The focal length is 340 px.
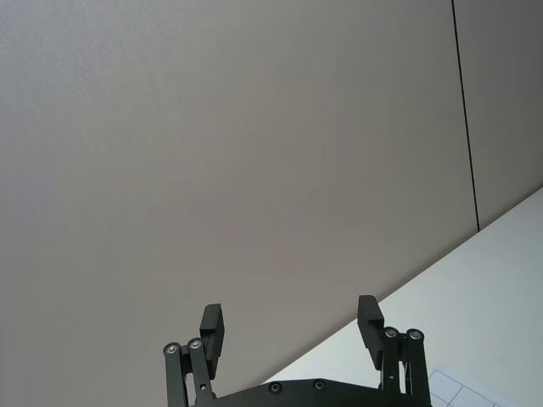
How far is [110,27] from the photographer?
0.980 ft

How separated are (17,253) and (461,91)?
60.9cm

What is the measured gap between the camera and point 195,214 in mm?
355

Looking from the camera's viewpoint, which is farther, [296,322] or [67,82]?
[296,322]

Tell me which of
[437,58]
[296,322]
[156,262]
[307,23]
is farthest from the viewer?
[437,58]

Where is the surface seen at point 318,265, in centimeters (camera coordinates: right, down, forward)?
(6.3, 8.0, 43.8)

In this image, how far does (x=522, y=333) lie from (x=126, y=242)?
1.397 ft

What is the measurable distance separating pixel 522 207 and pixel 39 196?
28.83 inches

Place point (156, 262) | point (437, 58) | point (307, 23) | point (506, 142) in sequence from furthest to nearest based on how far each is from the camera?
point (506, 142)
point (437, 58)
point (307, 23)
point (156, 262)

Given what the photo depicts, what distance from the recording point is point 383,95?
17.75 inches

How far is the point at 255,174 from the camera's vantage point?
38.1 centimetres

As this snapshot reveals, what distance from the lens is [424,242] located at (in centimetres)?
52.3

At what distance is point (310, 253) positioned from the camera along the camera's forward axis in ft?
1.411

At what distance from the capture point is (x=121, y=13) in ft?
0.990

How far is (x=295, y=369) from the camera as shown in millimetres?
404

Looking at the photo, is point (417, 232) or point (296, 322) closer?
point (296, 322)

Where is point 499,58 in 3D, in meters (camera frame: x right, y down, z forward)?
(0.380, -0.244, 0.549)

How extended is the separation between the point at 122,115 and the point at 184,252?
149 millimetres

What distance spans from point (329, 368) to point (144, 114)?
34.2 cm

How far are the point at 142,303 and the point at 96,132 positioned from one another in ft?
0.569

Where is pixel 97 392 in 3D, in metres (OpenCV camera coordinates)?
(-0.173, 0.188, 0.331)

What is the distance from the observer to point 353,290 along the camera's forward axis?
470 mm

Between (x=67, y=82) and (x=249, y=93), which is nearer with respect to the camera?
(x=67, y=82)
